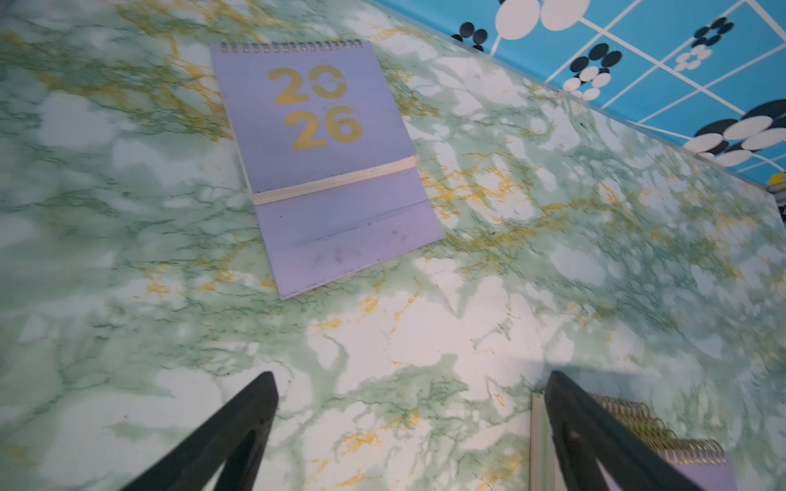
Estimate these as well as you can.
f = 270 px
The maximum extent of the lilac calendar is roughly 22.1 cm.
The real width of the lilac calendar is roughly 15.3 cm.
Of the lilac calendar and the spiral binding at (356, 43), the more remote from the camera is the spiral binding.
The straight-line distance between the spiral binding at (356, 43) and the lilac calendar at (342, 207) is 17.6 cm.
